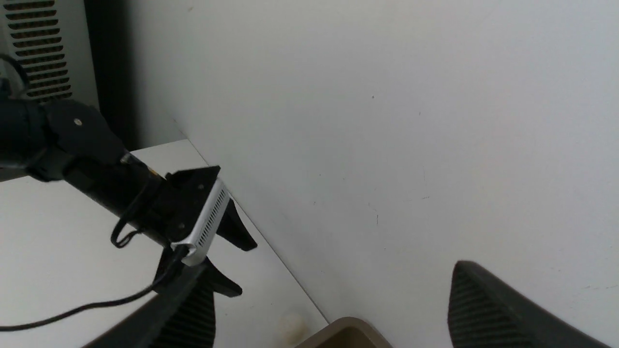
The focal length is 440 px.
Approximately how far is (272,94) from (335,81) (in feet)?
0.459

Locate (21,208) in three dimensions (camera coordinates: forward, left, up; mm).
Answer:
(699, 473, -42)

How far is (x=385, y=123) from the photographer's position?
0.463 meters

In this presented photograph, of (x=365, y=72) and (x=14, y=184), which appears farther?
(x=14, y=184)

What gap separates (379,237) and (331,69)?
20.5 centimetres

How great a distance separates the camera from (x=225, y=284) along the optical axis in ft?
1.571

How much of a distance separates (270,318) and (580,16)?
1.749 ft

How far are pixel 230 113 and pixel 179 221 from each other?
36.0 cm

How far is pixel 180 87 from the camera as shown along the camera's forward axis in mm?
875

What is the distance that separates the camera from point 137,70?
1.051 meters

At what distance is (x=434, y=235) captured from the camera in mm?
452

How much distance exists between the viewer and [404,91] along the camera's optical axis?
431mm

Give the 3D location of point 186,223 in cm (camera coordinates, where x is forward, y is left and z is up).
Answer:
(40.3, 12.1, -3.8)

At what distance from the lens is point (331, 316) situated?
0.660m

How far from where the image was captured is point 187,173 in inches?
16.58

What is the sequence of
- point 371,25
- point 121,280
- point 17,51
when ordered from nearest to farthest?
point 371,25
point 121,280
point 17,51

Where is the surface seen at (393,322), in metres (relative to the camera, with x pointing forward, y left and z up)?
(0.548, -0.093, -0.175)

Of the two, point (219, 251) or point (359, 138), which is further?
point (219, 251)

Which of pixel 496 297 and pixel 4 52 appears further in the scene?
pixel 4 52

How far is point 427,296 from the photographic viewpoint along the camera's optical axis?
48.7 centimetres

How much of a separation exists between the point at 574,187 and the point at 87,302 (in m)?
0.603

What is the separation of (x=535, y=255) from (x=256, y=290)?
0.430 m

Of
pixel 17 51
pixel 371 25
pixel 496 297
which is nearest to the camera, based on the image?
pixel 496 297
